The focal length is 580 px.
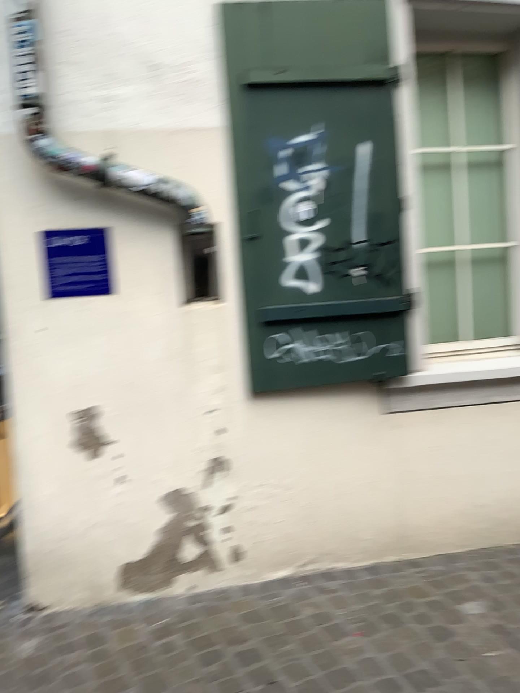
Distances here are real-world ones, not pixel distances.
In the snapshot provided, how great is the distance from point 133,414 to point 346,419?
963 mm

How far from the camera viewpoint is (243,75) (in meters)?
2.44

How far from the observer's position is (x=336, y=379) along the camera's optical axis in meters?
2.58

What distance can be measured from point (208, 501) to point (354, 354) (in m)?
0.91

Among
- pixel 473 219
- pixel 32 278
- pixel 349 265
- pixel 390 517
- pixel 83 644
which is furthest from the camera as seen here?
pixel 473 219

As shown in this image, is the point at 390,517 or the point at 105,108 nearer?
the point at 105,108

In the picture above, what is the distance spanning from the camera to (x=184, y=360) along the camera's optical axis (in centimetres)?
251

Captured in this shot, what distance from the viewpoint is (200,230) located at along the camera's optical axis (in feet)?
8.09

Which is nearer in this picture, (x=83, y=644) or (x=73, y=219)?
(x=83, y=644)

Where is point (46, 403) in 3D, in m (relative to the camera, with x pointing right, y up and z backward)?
(-0.89, -0.27, -2.43)

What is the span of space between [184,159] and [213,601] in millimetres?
1876

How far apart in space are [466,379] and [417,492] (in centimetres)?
59

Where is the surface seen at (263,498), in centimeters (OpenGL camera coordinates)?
(2, -72, -261)

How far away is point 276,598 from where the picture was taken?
2.44 metres

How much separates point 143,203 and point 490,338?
197 cm

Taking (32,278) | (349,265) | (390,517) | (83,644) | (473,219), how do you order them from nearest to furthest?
(83,644)
(32,278)
(349,265)
(390,517)
(473,219)

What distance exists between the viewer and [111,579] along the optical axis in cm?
249

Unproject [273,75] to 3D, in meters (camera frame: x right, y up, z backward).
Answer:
(0.06, 1.12, -2.46)

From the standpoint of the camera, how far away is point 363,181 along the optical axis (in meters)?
2.54

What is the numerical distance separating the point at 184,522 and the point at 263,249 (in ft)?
4.07

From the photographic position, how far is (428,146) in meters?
3.00

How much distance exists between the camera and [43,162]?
7.75ft

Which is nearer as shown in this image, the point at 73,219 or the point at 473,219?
the point at 73,219
